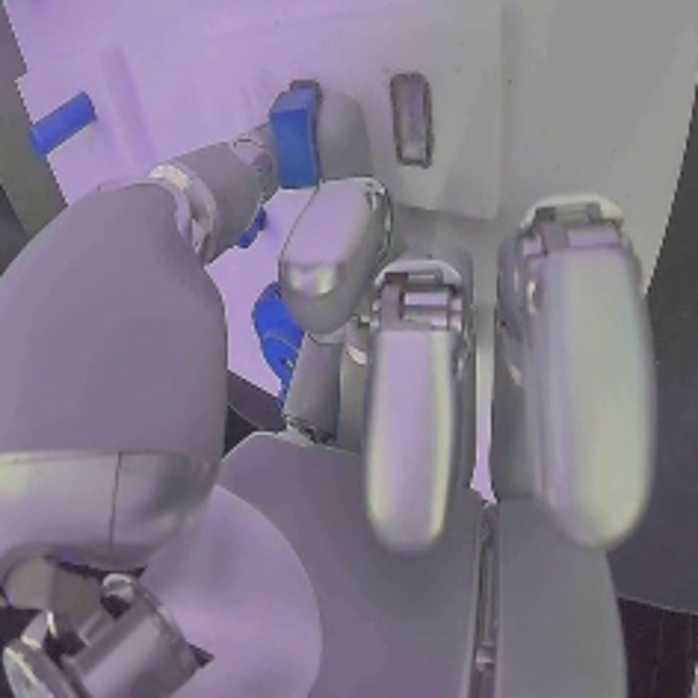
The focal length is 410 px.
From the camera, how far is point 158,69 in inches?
5.85

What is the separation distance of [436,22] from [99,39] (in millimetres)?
181

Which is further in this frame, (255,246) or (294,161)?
(255,246)

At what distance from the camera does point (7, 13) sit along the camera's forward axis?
0.18 meters

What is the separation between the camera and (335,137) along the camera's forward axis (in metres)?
0.11

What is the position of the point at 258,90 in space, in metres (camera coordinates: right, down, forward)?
(-0.031, -0.074, 0.127)

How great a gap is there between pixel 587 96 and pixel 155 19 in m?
0.17

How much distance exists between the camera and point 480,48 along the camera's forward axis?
0.09 metres

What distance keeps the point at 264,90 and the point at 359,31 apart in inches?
1.75

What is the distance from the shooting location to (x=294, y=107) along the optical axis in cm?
10.8

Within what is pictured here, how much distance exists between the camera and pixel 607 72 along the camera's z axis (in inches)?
3.27

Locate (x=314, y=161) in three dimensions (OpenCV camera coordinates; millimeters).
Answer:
(-10, -46, 115)

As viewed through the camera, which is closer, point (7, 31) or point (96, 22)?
point (96, 22)

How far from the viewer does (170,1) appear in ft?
0.40

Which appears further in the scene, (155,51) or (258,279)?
(258,279)

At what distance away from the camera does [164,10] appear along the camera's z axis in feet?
0.41

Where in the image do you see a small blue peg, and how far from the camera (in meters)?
(291, 131), 0.111 meters

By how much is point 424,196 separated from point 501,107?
3.6 cm
